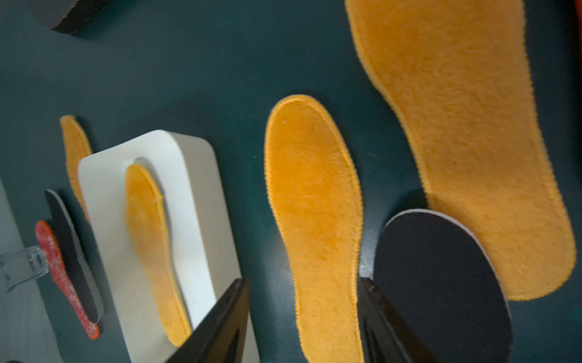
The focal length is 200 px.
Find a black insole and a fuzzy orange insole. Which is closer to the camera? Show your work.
Black insole: at (435, 277), depth ≈ 14.2 cm
Fuzzy orange insole: at (310, 170), depth ≈ 17.0 cm
Compare the depths: 14.2 < 17.0
Closer: black insole
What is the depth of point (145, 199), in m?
0.246
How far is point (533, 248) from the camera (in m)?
0.122
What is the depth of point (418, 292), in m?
0.149
